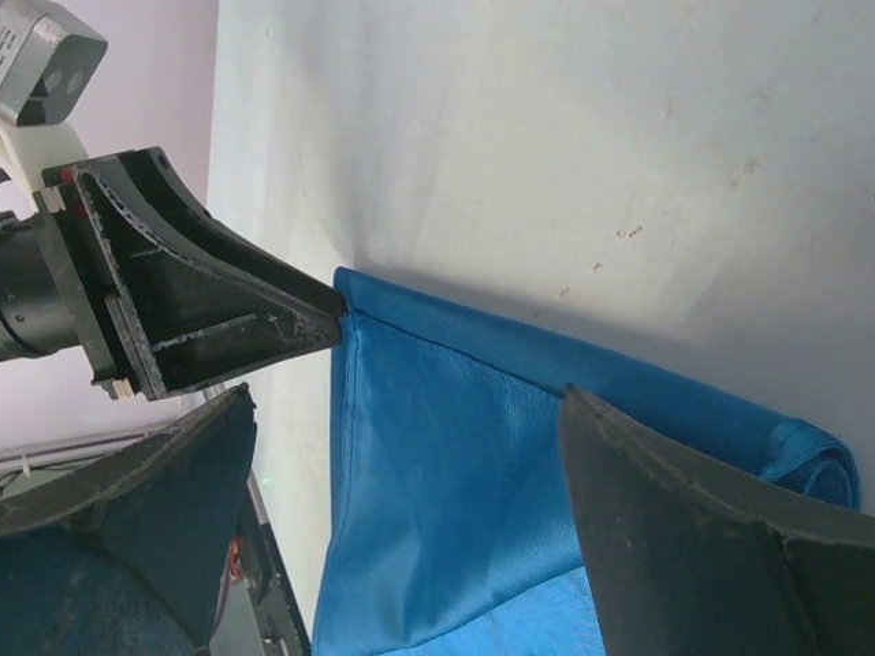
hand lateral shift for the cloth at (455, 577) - right: 2 centimeters
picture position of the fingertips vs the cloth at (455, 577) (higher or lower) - higher
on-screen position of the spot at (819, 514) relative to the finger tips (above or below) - below
